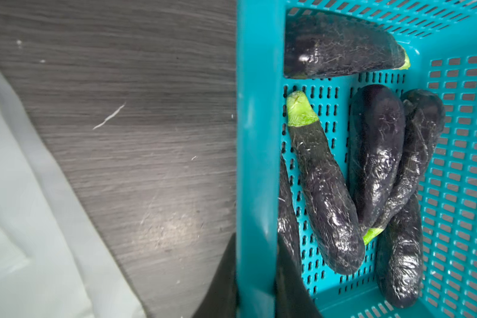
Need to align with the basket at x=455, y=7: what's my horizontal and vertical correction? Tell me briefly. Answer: Jog 14.3 cm right and 9.6 cm up.
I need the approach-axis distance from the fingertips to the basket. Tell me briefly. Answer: Approximately 10.1 cm.
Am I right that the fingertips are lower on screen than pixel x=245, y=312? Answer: No.
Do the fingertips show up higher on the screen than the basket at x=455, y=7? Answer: No.
